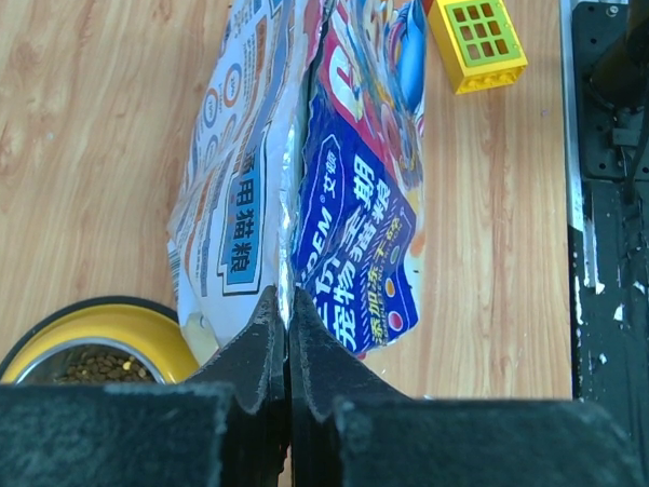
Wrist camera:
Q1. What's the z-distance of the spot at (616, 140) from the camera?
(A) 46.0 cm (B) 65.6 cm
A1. (A) 46.0 cm

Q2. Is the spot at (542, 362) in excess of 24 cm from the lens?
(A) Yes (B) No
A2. (A) Yes

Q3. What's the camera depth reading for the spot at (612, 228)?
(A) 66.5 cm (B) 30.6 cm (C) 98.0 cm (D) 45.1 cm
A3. (D) 45.1 cm

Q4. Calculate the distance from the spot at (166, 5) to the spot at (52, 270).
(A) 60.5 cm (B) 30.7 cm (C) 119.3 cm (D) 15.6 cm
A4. (B) 30.7 cm

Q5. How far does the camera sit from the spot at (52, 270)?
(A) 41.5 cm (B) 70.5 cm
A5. (A) 41.5 cm

